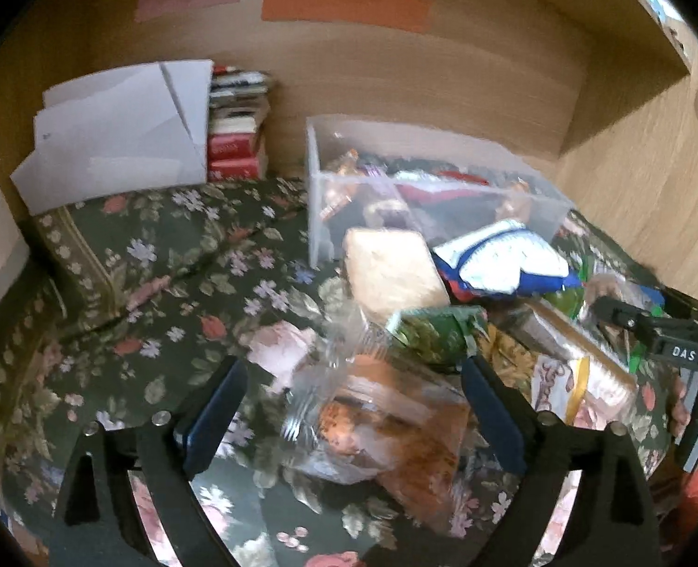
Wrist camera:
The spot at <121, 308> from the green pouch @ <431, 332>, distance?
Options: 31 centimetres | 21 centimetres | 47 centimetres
21 centimetres
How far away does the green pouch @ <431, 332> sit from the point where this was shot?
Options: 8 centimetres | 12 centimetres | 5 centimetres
12 centimetres
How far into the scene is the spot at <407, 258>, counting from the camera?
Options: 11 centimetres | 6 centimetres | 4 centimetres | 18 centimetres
18 centimetres
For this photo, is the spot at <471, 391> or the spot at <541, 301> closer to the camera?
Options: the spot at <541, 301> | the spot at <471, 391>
the spot at <471, 391>
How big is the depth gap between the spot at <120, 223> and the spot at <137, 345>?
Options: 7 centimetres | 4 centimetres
4 centimetres
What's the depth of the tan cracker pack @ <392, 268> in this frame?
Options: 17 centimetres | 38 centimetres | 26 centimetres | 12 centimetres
17 centimetres
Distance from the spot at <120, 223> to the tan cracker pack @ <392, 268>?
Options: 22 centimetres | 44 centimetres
22 centimetres
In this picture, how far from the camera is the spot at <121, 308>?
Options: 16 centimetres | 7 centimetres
16 centimetres
